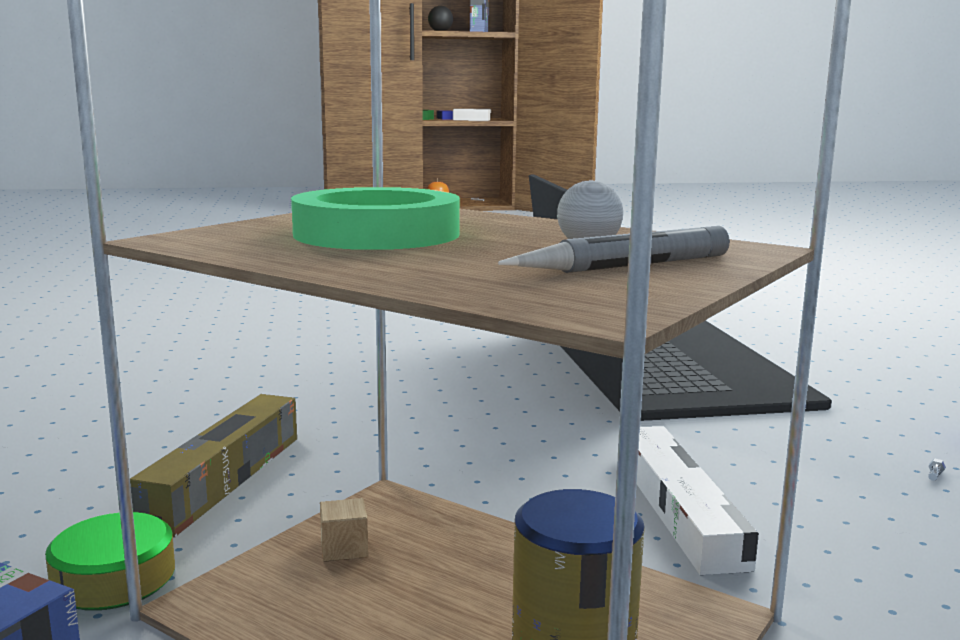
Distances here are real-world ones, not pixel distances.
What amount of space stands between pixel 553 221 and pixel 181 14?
248.6 centimetres

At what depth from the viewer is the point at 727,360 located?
3.763 ft

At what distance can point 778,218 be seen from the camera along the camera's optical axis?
2404 millimetres

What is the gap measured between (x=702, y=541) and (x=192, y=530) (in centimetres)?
40.3

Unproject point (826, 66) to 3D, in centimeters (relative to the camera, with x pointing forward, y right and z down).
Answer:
(317.2, 122.2, -89.4)

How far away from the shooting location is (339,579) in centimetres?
64.9

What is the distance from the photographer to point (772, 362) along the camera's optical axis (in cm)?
114.1

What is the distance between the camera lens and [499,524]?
2.400 ft

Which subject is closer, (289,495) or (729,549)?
(729,549)

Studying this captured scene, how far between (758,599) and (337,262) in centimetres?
39.0

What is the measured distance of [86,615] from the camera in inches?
24.18

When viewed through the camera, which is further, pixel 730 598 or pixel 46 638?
pixel 730 598

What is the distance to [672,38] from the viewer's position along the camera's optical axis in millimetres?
3050

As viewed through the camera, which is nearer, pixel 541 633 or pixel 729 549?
pixel 541 633

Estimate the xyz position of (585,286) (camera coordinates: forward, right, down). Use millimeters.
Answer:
(445, 52, -17)

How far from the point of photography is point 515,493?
0.801 meters

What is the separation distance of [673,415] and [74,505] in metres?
0.597
